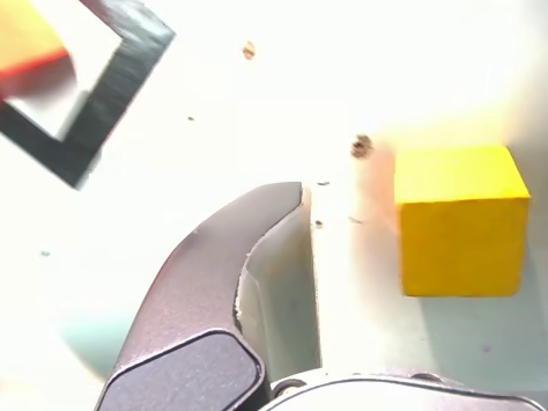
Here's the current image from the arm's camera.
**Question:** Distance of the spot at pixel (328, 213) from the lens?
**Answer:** Estimated at 193 mm.

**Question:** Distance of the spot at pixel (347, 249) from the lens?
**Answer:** Estimated at 201 mm.

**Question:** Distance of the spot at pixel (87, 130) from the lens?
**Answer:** Estimated at 203 mm.

